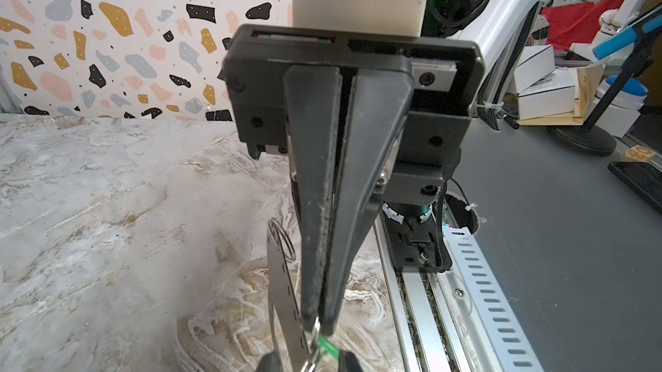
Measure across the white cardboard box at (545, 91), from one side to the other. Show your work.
Real size ~ 7.1 cm
Edge pixels: (543, 78), (549, 114)
Size in the image = sqrt((549 - 543)**2 + (114 - 78)**2) = 36 px
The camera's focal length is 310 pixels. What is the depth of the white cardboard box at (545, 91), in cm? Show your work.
Depth = focal length * real size / size in the image = 310 * 7.1 / 36 = 61.1 cm
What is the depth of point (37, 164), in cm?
50.0
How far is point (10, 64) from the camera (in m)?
0.617
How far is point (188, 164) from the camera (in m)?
0.517
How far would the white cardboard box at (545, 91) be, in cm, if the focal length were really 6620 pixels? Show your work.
Depth = focal length * real size / size in the image = 6620 * 7.1 / 36 = 1305.6 cm
